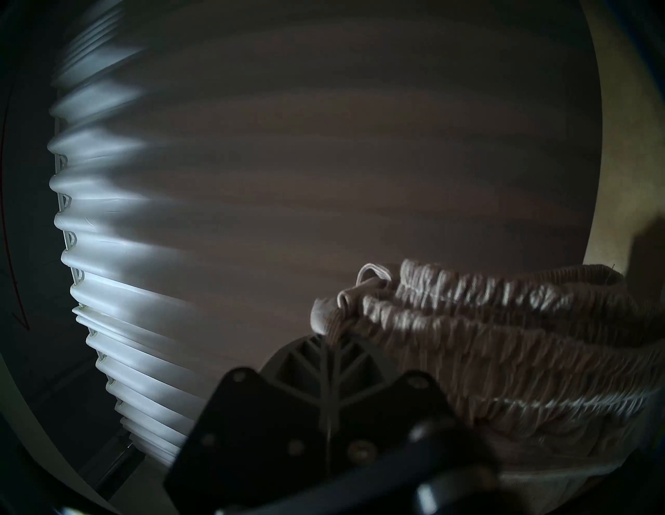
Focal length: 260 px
point 153,309 behind point 269,261 (depth) = 11 inches
depth gap point 170,69 vs point 314,38 = 5 inches
point-to-point distance point 349,255–point 269,261 = 11 inches
line length point 314,38 to point 490,237 = 30 inches
point 490,237 camera range = 27 inches
estimated depth of point 311,109 = 27 inches
point 349,255 depth value = 31 inches
